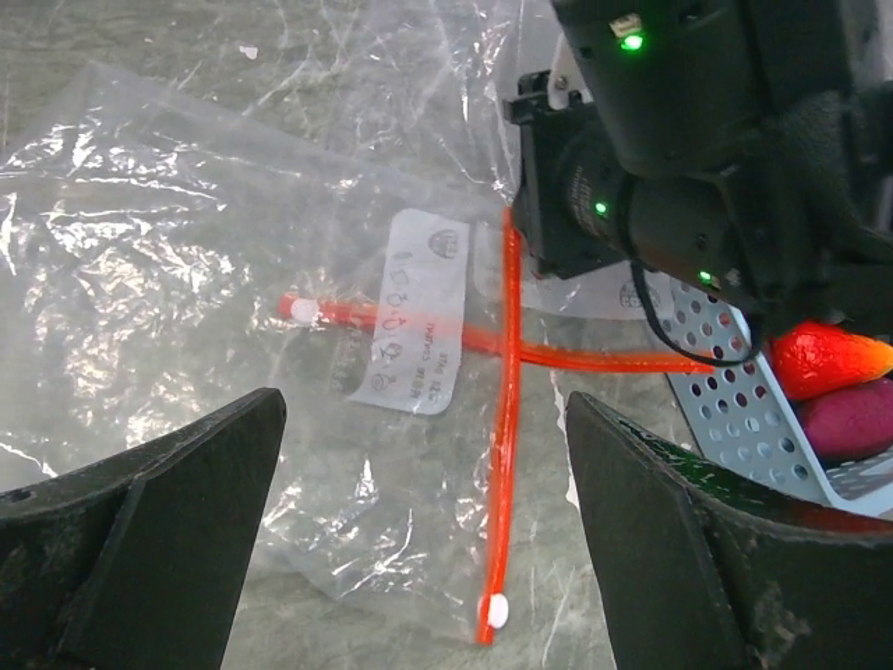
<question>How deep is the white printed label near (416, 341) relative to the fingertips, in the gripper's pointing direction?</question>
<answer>Roughly 5.1 in.</answer>
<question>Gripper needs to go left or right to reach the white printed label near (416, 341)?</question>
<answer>Left.</answer>
